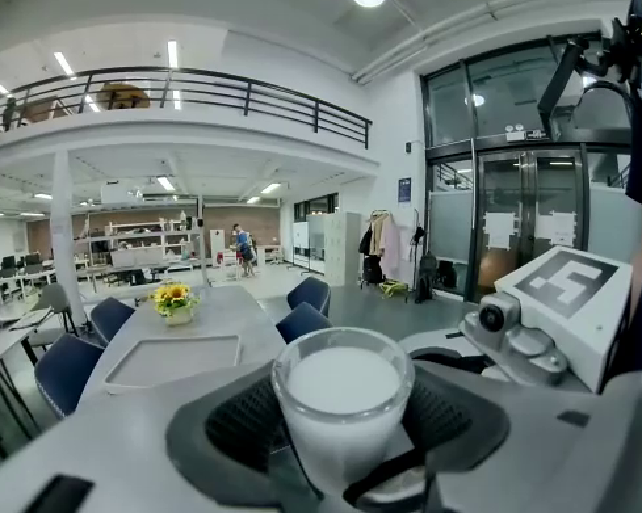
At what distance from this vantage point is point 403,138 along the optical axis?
3.37 meters

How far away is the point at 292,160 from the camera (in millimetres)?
3426

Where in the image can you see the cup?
[342,395]

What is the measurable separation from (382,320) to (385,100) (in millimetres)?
4484

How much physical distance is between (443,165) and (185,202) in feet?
14.18

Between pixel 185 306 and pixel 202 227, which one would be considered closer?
pixel 185 306

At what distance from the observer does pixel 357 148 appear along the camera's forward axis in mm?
3658

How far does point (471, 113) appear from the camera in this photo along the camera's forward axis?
243.7 centimetres

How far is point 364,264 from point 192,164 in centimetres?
403.6

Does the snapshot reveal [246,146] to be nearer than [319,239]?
Yes

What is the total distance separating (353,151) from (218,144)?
7.889 ft

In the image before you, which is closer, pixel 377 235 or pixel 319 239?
pixel 377 235

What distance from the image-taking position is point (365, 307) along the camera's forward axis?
2.94 meters

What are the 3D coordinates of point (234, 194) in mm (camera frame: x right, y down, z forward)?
(-2699, -1924, 5882)

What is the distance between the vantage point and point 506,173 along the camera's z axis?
7.156 feet

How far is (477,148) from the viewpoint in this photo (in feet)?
8.07

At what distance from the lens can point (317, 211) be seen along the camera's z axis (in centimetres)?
615.8

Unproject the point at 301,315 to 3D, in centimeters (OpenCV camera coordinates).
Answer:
(-8.4, 24.4, 79.8)
